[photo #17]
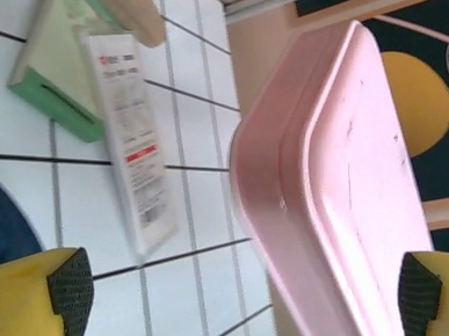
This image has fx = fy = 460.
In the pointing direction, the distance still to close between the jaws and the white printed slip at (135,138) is 326 millimetres.
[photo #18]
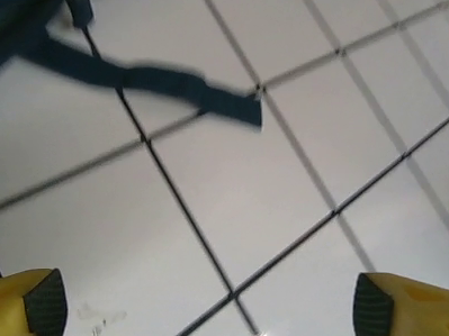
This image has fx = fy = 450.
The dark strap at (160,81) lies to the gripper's left.
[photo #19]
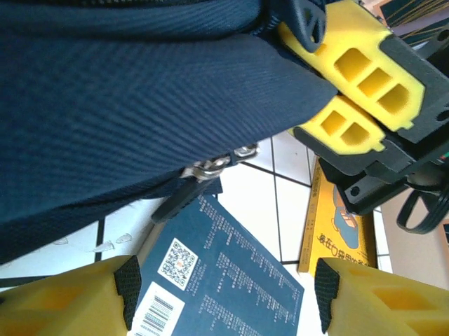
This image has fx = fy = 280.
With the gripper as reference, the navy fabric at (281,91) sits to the right.
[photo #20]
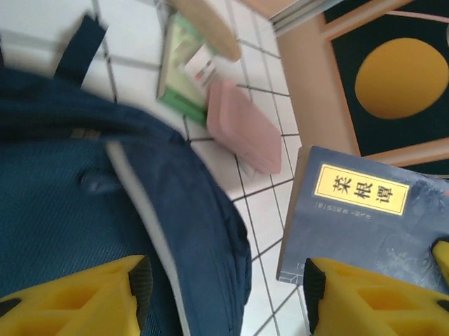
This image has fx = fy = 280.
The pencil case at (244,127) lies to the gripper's right.
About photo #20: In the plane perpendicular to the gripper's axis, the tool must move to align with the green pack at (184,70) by 57 millimetres left and 26 millimetres up.
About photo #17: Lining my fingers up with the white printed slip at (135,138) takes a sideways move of 106 millimetres left.
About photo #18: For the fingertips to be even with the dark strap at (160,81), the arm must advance 194 millimetres.
